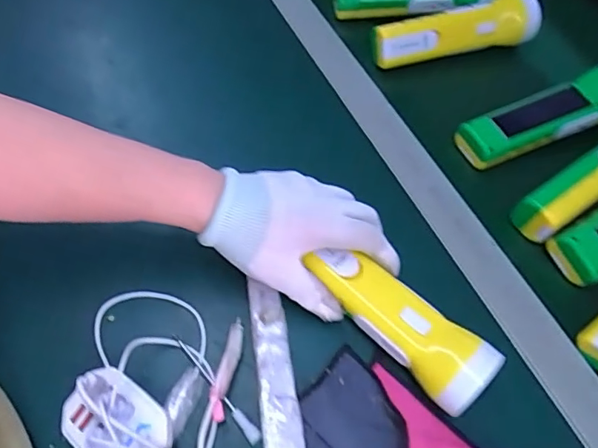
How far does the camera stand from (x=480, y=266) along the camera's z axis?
43.3cm

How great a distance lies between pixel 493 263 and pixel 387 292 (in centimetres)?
11.6

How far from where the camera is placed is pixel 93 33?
2.215 ft

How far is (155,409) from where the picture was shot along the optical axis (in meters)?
0.33

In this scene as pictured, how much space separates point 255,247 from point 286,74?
12.74 inches

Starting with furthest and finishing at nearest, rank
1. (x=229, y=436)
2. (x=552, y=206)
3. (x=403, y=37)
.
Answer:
(x=403, y=37), (x=552, y=206), (x=229, y=436)

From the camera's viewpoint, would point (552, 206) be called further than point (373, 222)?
Yes

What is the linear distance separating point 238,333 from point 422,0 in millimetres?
422

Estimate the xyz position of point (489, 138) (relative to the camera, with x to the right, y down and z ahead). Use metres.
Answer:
(0.170, -0.078, 0.466)

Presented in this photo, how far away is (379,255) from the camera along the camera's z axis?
375 millimetres

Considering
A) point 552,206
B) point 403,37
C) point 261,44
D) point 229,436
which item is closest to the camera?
point 229,436

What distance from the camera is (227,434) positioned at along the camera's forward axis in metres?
0.35

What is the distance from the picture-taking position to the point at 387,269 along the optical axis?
0.38 metres

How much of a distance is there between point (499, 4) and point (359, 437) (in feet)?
1.49

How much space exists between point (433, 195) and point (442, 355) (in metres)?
0.16

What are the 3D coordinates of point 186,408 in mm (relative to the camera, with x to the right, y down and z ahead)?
(-80, 130, 350)

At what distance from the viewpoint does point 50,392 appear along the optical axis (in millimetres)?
377

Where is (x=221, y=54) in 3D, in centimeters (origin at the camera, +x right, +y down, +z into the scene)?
(-10.8, -23.3, 66.3)

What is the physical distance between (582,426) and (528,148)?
23.9cm

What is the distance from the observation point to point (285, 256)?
34.7cm

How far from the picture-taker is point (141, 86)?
69.9 centimetres

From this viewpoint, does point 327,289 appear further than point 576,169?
No

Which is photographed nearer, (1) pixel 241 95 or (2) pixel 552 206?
(2) pixel 552 206
